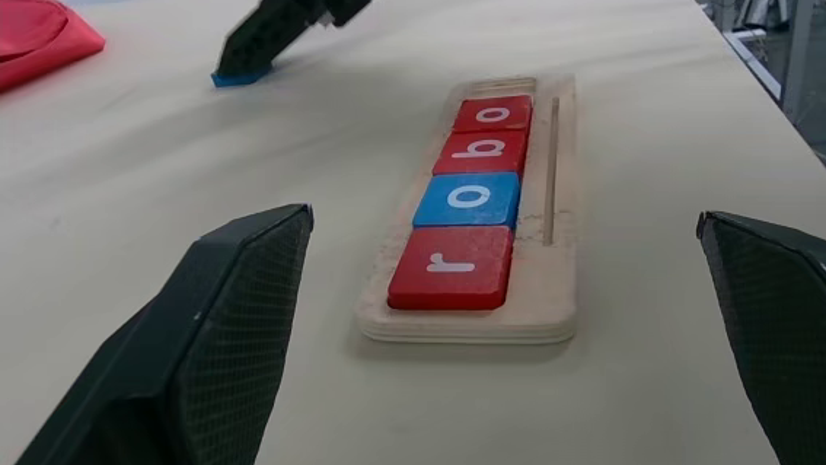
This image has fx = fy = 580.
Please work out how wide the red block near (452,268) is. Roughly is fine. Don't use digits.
three centimetres
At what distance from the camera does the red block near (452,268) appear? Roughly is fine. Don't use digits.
fifteen centimetres
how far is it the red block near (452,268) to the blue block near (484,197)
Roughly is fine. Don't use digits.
three centimetres
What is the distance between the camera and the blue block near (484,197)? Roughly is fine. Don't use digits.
eighteen centimetres
